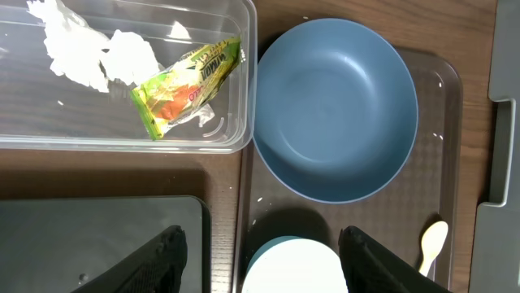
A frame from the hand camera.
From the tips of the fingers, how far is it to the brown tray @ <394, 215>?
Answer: Roughly 32.5 cm.
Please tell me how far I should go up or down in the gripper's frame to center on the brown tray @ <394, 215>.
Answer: 16.9 cm down.
